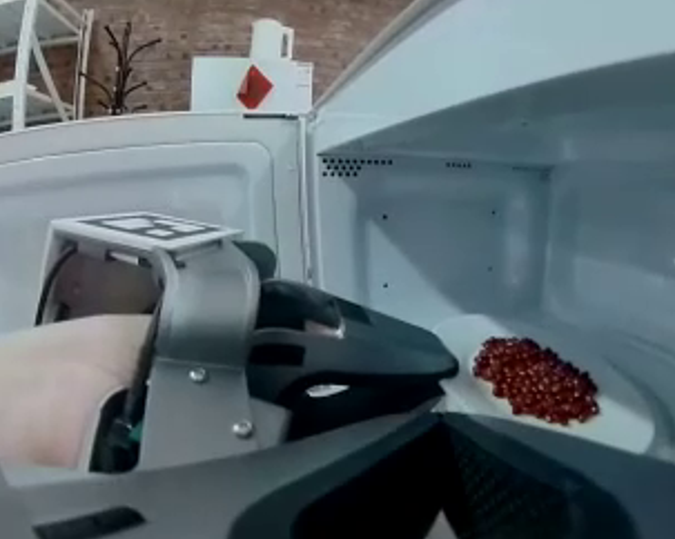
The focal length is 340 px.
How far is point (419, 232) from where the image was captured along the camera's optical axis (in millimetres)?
275

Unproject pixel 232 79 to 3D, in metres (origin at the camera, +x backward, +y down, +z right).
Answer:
(-1.318, -0.782, -0.474)

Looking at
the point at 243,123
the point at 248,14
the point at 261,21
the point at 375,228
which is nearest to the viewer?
the point at 243,123

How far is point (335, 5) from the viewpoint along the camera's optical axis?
1798 millimetres

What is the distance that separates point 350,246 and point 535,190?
0.622ft

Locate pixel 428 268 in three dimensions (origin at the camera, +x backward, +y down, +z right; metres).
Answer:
(-0.287, -0.001, 0.079)

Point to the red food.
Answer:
[537,379]

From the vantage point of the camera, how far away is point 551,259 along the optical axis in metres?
0.29

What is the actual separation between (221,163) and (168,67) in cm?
208.2

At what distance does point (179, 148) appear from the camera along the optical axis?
0.722ft

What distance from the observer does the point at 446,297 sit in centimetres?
30.0

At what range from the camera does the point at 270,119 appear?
0.22 m

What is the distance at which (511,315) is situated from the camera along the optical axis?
30.8cm

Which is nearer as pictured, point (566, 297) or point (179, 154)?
point (179, 154)

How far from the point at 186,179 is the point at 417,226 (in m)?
0.18

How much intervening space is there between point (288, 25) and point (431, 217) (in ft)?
6.98

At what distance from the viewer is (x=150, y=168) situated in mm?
222

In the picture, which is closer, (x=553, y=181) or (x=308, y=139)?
(x=308, y=139)
